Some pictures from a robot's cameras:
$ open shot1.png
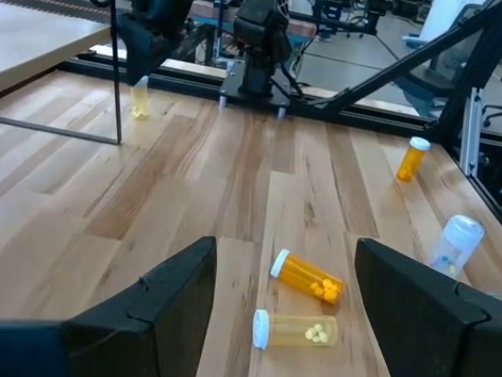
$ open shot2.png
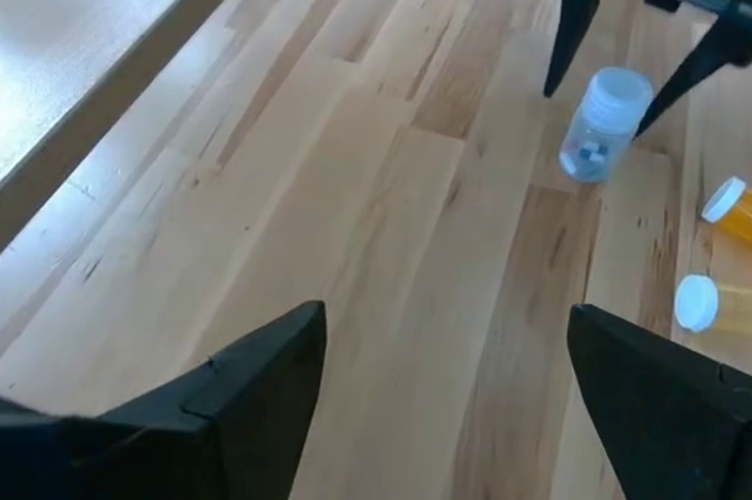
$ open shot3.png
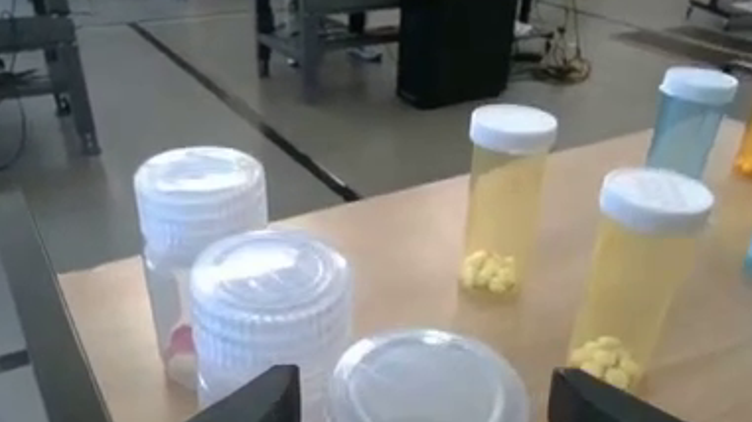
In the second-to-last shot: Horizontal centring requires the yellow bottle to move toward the left.
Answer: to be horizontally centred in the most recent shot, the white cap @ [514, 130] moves left.
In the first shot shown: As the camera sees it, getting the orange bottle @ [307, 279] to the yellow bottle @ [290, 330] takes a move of 1.8cm left, 2.9cm down and 4.1cm back.
